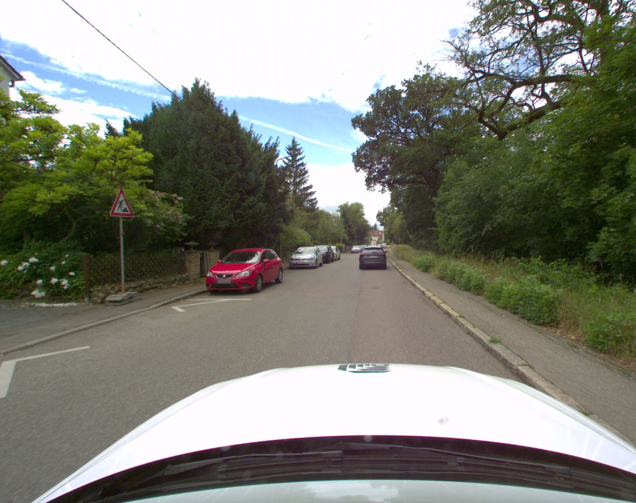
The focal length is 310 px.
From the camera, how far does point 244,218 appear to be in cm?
1494

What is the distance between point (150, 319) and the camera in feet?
23.0

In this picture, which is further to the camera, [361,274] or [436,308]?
[361,274]

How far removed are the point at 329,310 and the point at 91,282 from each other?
20.7ft

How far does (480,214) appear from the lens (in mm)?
15135

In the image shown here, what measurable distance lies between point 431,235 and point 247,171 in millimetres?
22941

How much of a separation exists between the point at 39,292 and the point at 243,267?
4.69 meters

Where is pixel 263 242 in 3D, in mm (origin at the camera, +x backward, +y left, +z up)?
(-20683, 3318, 579)

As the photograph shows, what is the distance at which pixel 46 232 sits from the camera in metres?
9.82

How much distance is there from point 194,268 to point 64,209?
4.33 meters

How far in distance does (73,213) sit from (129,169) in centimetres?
193

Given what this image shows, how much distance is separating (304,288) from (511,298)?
6.64 meters

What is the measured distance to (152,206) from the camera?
1098 centimetres

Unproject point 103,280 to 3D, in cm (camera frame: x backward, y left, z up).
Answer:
(-934, 565, -76)

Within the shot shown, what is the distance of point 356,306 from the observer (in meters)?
7.69

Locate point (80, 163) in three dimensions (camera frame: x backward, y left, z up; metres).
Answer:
(-8.84, 5.93, 2.23)

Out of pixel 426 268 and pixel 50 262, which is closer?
pixel 50 262

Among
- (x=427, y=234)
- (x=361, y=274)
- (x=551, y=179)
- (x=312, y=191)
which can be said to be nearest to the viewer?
(x=551, y=179)

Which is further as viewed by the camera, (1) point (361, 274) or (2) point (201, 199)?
(1) point (361, 274)

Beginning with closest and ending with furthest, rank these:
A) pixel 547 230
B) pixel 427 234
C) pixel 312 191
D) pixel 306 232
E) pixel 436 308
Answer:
pixel 436 308 → pixel 547 230 → pixel 427 234 → pixel 306 232 → pixel 312 191

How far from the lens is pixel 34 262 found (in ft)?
28.6

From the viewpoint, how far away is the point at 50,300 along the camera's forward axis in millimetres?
8883

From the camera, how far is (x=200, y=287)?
11277 millimetres
